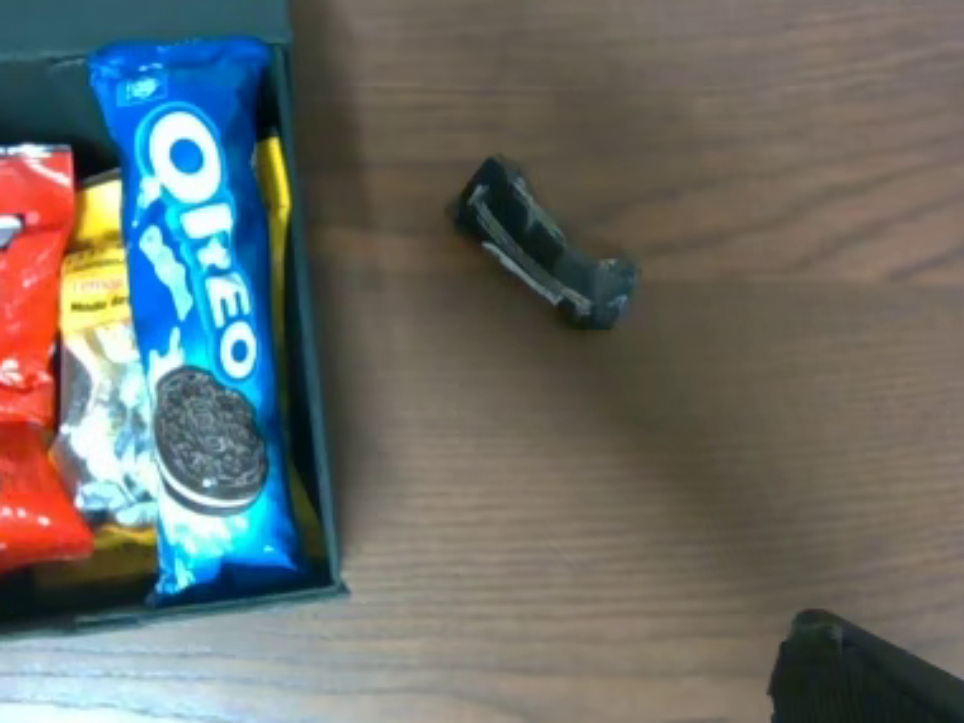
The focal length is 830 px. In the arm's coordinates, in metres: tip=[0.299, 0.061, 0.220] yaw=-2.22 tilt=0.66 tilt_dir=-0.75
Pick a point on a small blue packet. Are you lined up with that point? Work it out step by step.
Small blue packet: at (178, 90)
Spot straight below the gripper: (330, 610)
Error right in the picture: about -0.051 m
Error up in the picture: about 0.156 m
Picture right, in the arm's axes = (cos(yaw), sin(yaw)) = (cos(-2.22), sin(-2.22)) = (-0.605, -0.797)
Picture up, in the arm's axes = (-sin(yaw), cos(yaw)) = (0.797, -0.605)
Move = error right * picture right + error up * picture up = -0.051 * (-0.605, -0.797) + 0.156 * (0.797, -0.605) = (0.155, -0.054) m
New position = tip + move = (0.299, 0.061) + (0.155, -0.054) = (0.454, 0.007) m
Distance to move = sqrt(0.155^2 + (-0.054)^2) = 0.164 m
Lined up (within 0.02 m)? 0.164 >= 0.02, so no
